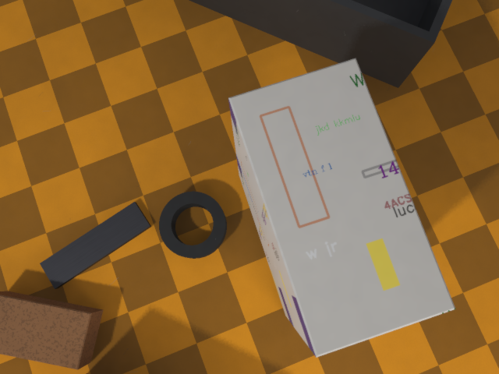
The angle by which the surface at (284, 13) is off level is 90 deg.
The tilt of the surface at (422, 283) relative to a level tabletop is 0 deg.
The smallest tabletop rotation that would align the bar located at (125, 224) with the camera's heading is 58 deg.
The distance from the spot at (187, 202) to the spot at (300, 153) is 7 inches.
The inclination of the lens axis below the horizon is 80 deg.
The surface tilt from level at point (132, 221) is 0 deg.
